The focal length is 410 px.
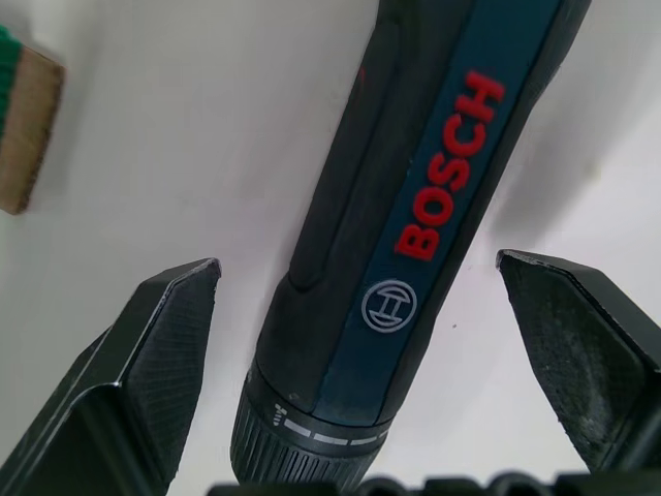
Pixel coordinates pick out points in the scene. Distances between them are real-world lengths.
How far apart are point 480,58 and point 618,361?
0.056 metres

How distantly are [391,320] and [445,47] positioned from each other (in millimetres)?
54

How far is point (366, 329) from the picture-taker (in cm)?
8.4

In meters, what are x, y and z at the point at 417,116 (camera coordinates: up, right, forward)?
(0.024, 0.016, 0.077)

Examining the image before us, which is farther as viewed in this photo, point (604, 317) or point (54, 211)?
point (54, 211)

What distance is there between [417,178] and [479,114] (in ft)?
0.052

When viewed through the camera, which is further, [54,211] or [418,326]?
[54,211]

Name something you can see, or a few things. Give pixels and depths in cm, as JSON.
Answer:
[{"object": "barrel", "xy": [434, 207], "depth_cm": 7.7}]

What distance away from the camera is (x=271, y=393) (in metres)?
0.094

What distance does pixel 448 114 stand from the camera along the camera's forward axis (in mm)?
75

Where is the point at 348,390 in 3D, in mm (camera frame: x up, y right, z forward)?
(-32, 4, 89)

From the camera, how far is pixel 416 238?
79 mm

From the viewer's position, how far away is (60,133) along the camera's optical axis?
114mm

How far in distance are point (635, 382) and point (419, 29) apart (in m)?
0.069

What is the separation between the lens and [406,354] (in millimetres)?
88

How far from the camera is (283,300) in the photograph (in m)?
0.094

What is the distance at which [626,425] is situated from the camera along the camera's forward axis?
0.062 metres
